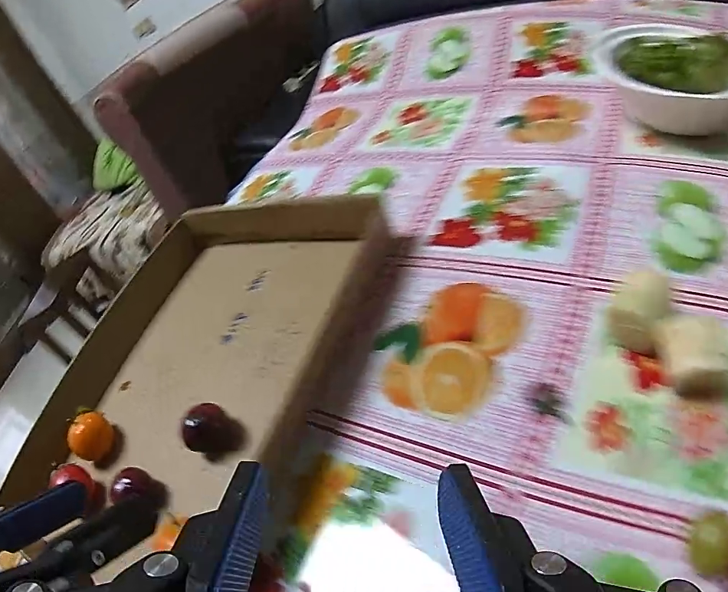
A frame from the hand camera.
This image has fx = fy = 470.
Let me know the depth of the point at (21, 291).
2526 mm
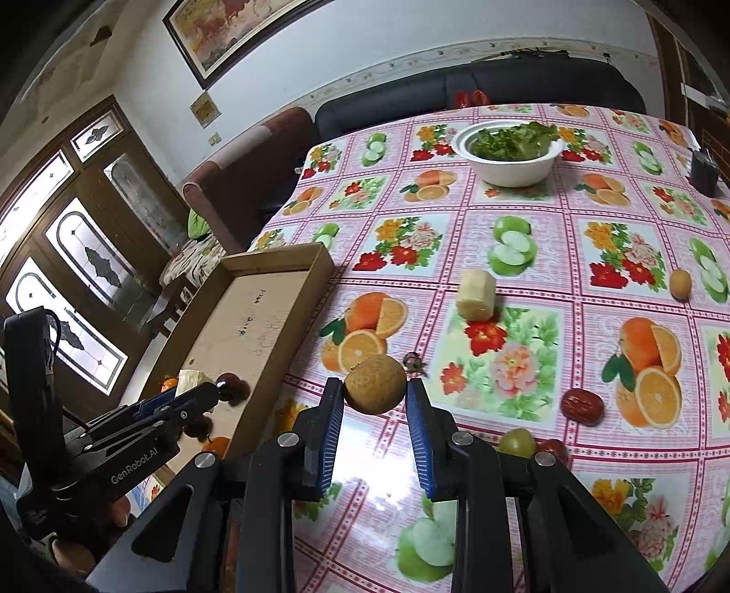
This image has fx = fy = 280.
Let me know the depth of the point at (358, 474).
171 mm
